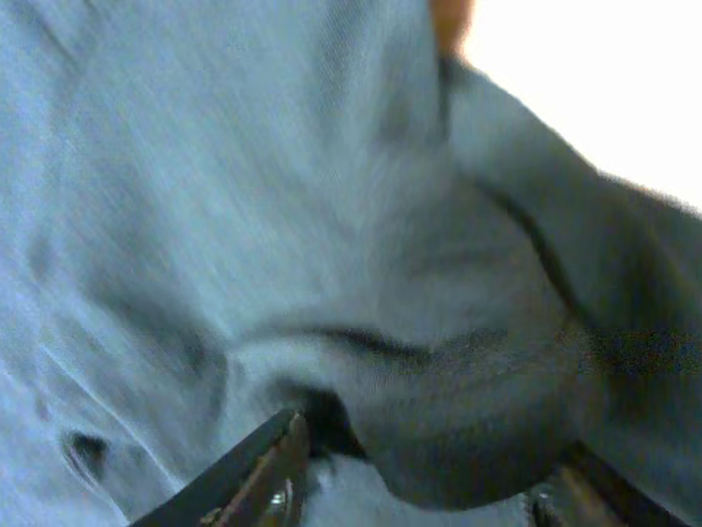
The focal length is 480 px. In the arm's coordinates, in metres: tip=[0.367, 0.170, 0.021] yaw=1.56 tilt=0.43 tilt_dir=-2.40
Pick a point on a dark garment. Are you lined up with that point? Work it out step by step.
Dark garment: pixel (275, 221)
Going straight down, the gripper lands at: (408, 435)
Gap right in the picture ≈ -0.039 m
Gap up in the picture ≈ 0.042 m
Picture right, in the arm's axes = (cos(yaw), sin(yaw)) = (cos(1.56), sin(1.56)) = (0.011, 1.000)
Picture up, in the arm's axes = (-sin(yaw), cos(yaw)) = (-1.000, 0.011)
Move = gap right · picture right + gap up · picture up = -0.039 · (0.011, 1.000) + 0.042 · (-1.000, 0.011) = (-0.042, -0.039) m
Goal = tip + move = (0.367, 0.170) + (-0.042, -0.039) = (0.325, 0.131) m
Length of the move = √((-0.042)² + (-0.039)²) = 0.057 m
Lined up (within 0.02 m)? 0.057 ≥ 0.02, so no
